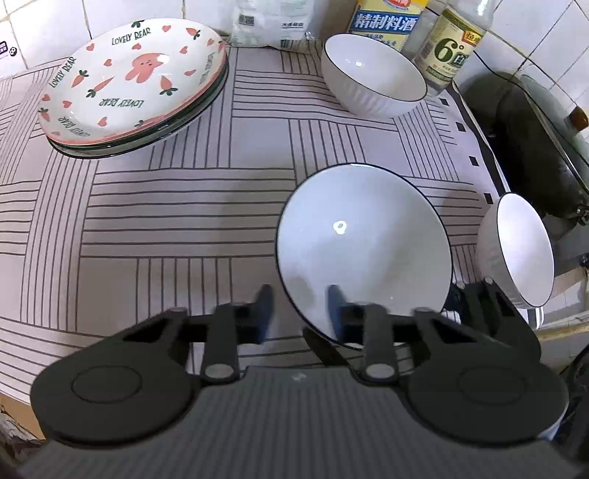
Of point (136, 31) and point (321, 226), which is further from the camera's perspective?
point (136, 31)

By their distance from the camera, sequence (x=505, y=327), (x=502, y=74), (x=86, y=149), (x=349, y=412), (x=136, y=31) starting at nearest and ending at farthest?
(x=349, y=412)
(x=505, y=327)
(x=86, y=149)
(x=136, y=31)
(x=502, y=74)

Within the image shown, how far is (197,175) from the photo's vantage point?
0.707ft

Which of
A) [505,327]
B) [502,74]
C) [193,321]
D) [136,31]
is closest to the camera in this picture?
[193,321]

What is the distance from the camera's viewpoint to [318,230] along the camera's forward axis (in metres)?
0.18

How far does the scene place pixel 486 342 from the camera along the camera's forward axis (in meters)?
0.06

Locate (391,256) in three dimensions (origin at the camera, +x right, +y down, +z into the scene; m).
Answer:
(0.066, 0.021, 0.185)

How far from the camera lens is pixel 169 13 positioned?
0.26 m

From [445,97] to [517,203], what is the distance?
0.23 meters

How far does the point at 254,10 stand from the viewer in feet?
0.78

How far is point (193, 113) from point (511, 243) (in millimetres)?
345

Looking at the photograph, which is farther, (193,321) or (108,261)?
(108,261)

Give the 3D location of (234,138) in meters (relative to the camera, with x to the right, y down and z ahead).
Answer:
(-0.057, -0.080, 0.238)

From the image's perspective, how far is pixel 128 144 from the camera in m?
0.17

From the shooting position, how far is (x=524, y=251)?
0.23m

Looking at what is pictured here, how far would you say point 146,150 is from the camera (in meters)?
0.21

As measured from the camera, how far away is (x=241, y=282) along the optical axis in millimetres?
191

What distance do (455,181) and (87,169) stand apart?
1.285 feet

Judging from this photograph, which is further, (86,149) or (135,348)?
(86,149)

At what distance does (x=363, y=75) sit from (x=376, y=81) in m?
0.02

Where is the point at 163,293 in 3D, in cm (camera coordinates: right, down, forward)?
(-9.5, 4.8, 17.5)

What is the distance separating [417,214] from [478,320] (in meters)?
0.09

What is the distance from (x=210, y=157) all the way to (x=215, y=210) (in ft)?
0.17
